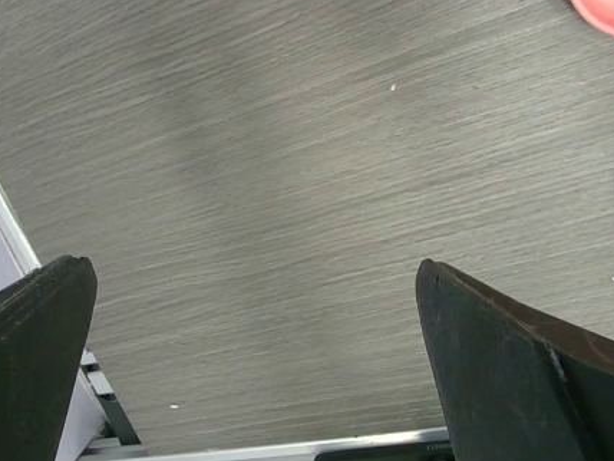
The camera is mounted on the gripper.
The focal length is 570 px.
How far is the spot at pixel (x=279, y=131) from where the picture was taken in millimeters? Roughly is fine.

It's roughly 311 mm from the lens.

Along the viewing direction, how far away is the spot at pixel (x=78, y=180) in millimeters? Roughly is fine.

354 mm, roughly.

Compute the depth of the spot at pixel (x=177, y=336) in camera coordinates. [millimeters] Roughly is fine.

I'd say 390 mm.

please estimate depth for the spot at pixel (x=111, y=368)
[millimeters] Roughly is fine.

418 mm.

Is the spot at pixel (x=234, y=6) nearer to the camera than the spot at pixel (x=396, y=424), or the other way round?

I'd say the spot at pixel (x=234, y=6).

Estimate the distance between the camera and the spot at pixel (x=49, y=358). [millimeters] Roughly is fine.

Roughly 115 mm from the viewpoint.

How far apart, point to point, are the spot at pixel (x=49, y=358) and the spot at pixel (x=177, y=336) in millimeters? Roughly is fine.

Around 281 mm.

